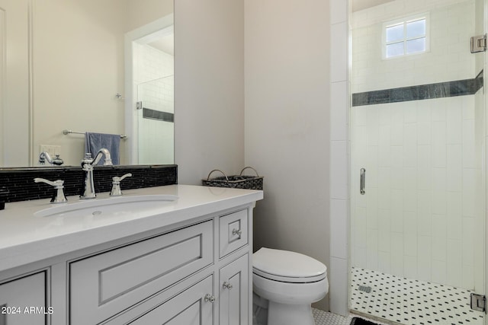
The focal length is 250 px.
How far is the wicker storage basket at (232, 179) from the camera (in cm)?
162.2
